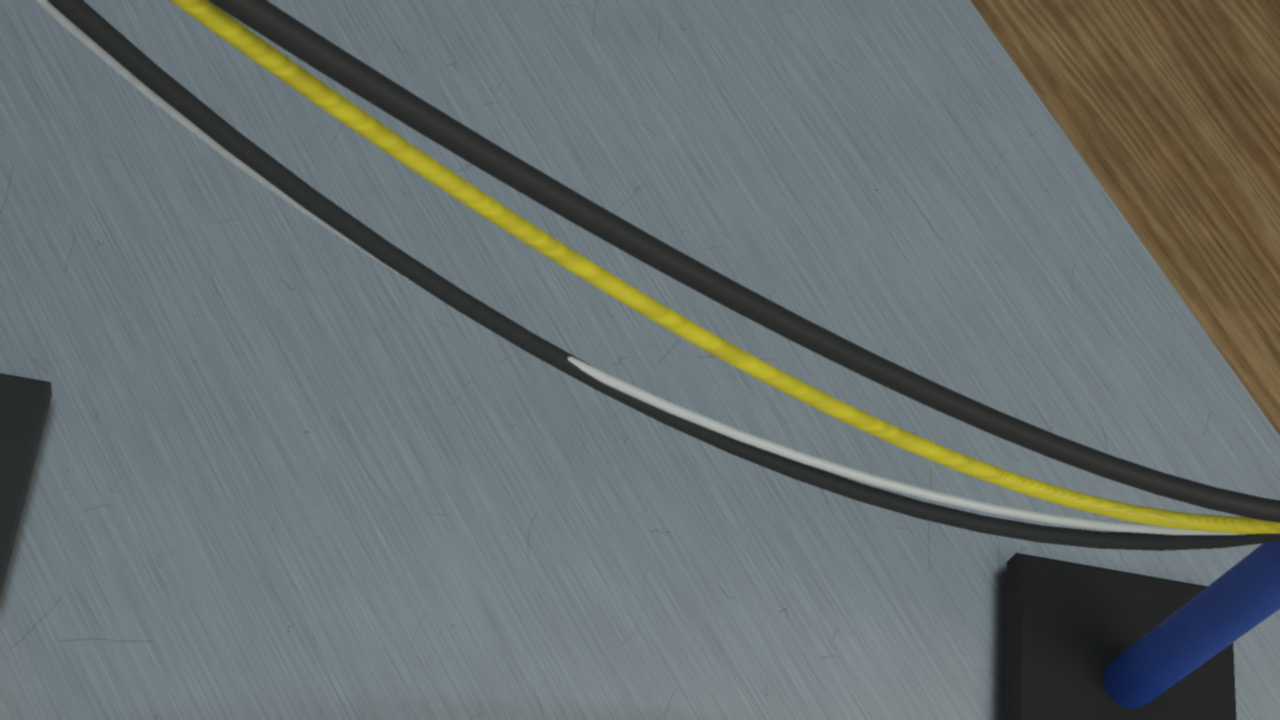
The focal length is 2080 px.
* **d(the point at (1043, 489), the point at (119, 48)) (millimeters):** 332
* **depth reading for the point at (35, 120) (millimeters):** 856
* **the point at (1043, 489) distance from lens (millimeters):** 678
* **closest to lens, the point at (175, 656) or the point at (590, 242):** point at (175, 656)
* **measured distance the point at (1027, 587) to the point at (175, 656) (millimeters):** 336
